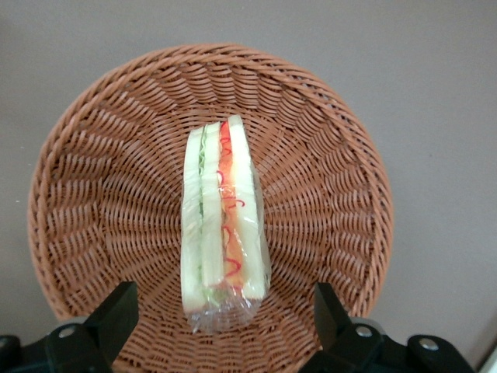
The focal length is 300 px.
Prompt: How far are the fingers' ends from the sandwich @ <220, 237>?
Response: 2.9 cm

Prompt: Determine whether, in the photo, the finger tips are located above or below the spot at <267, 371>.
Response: above

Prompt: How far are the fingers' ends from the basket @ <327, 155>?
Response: 15.2 cm

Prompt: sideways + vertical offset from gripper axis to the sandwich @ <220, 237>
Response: left by 0.5 cm and up by 2.2 cm

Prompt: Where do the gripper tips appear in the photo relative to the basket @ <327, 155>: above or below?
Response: below

